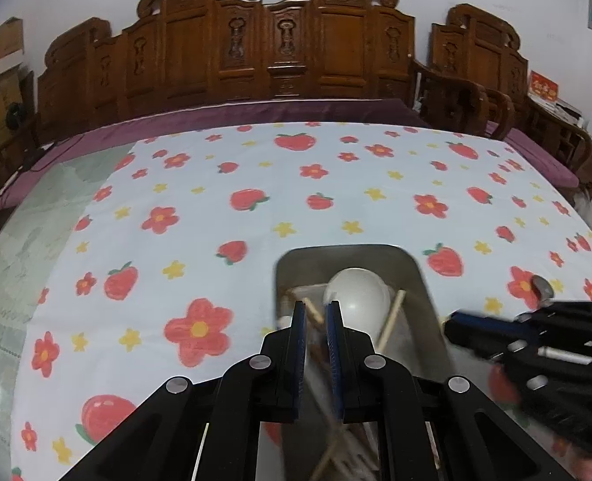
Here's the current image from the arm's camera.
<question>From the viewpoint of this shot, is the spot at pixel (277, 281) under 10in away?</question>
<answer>yes</answer>
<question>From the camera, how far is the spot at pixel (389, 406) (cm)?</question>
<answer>5.9</answer>
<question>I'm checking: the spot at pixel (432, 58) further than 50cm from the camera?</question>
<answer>yes</answer>
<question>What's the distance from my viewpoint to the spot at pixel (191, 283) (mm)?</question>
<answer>270</answer>
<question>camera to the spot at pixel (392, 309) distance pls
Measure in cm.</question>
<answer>23.3</answer>
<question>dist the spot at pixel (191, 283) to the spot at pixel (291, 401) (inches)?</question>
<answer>9.0</answer>
